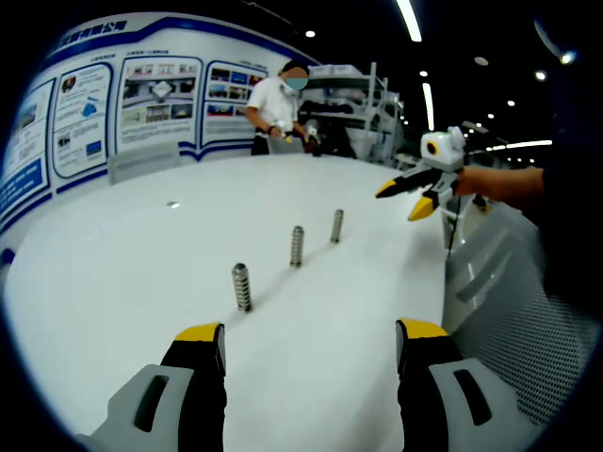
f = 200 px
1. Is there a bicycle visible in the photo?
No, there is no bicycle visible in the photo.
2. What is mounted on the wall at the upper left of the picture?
Display panels with text and images
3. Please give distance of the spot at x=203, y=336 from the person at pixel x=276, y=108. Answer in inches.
63
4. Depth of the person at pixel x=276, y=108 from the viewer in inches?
52
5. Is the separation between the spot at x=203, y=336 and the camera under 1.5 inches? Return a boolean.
False
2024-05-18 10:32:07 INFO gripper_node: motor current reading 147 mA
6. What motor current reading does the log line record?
147 mA
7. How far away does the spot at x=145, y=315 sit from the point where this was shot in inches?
6
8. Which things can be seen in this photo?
The photo shows a white table, three small upright spring-like cylinders, yellow-tipped gripper fingers, a person in a white shirt, another person's arm near a handheld gripper, wall display panels and ceiling lights.
